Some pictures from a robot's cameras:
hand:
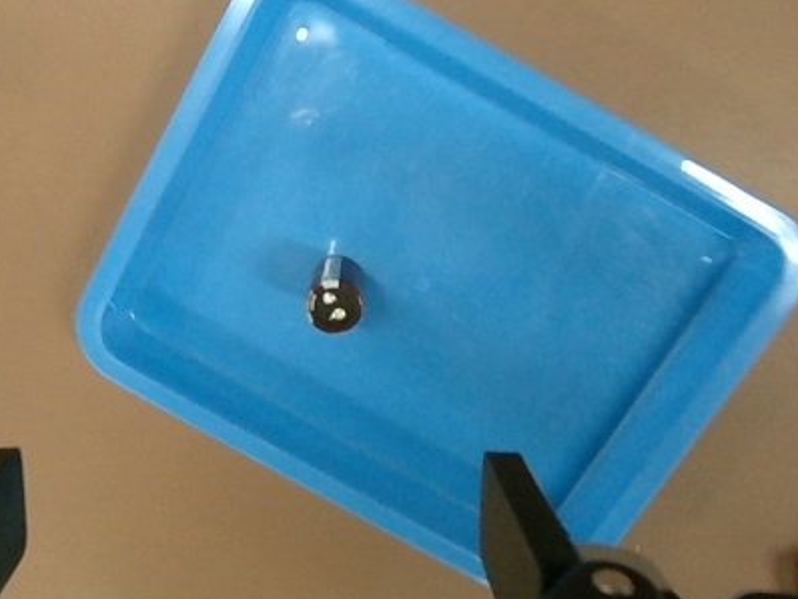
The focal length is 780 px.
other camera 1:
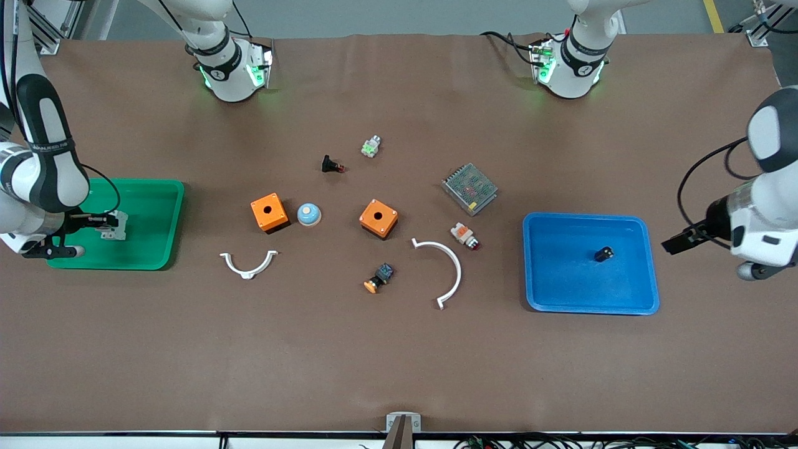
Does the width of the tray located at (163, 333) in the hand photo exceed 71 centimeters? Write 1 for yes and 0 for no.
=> 0
